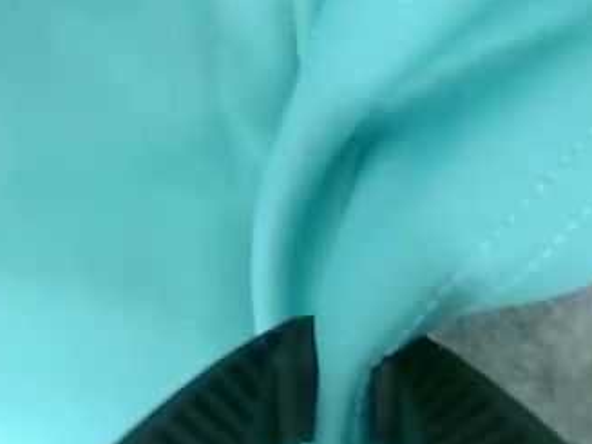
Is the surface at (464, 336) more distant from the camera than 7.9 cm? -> Yep
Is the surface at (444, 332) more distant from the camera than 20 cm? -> Nope
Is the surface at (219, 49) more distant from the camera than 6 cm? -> Yep
